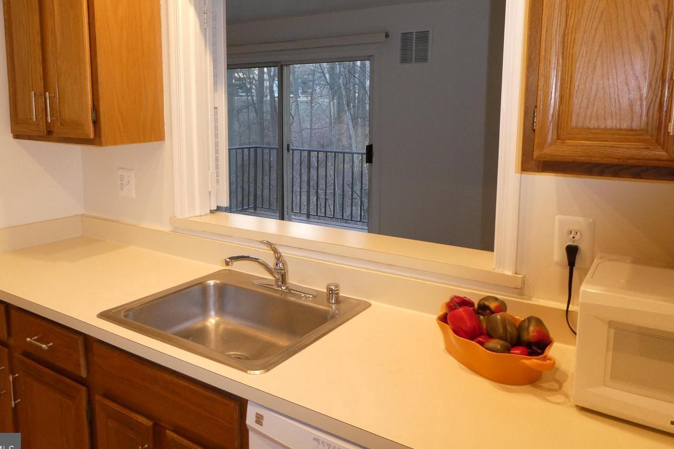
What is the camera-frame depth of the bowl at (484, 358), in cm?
126.8
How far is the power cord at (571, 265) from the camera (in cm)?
131.9
